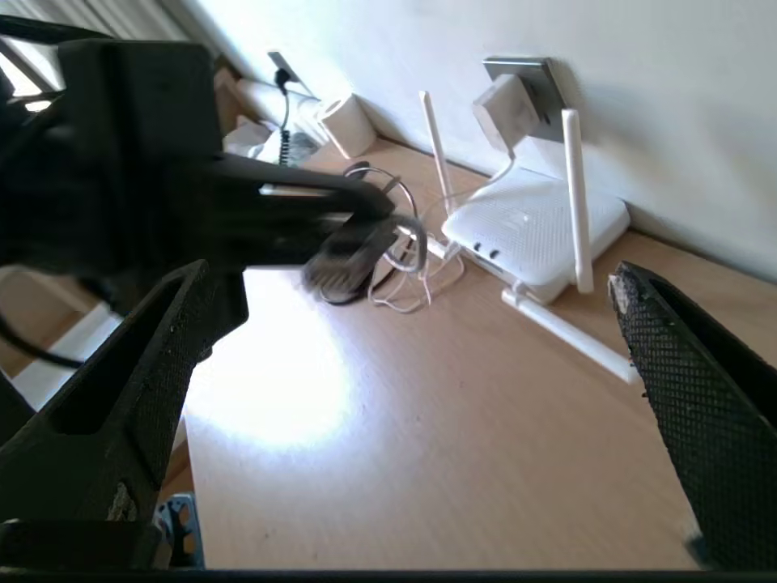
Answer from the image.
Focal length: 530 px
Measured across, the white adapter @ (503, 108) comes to 2.0 inches.
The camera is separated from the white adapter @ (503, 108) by 19.1 inches.
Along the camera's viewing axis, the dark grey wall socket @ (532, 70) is 17.9 inches out.
